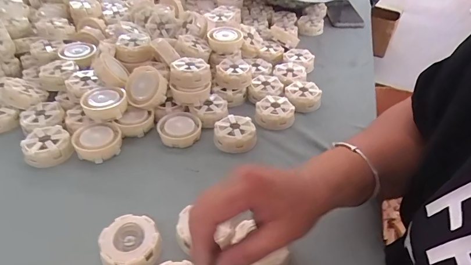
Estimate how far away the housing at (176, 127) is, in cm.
51.5
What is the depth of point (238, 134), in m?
0.490
